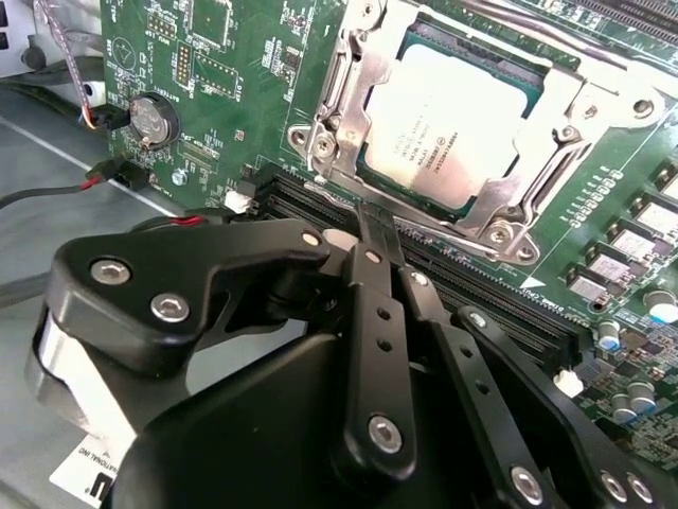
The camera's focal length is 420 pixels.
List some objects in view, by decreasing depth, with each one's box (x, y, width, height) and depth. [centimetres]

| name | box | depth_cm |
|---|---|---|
| black cable connector | [86, 156, 62, 35] | 20.0 |
| black cable connector | [90, 104, 40, 27] | 18.5 |
| black cable connector | [185, 208, 59, 18] | 17.4 |
| black memory slot | [258, 173, 332, 201] | 16.1 |
| cylindrical capacitor | [611, 393, 27, 31] | 16.0 |
| green circuit board | [102, 0, 576, 475] | 15.8 |
| cylindrical capacitor | [627, 382, 29, 33] | 15.4 |
| cylindrical capacitor | [597, 320, 24, 31] | 14.5 |
| cylindrical capacitor | [643, 289, 35, 34] | 13.2 |
| metal CPU socket bracket | [287, 0, 391, 265] | 11.3 |

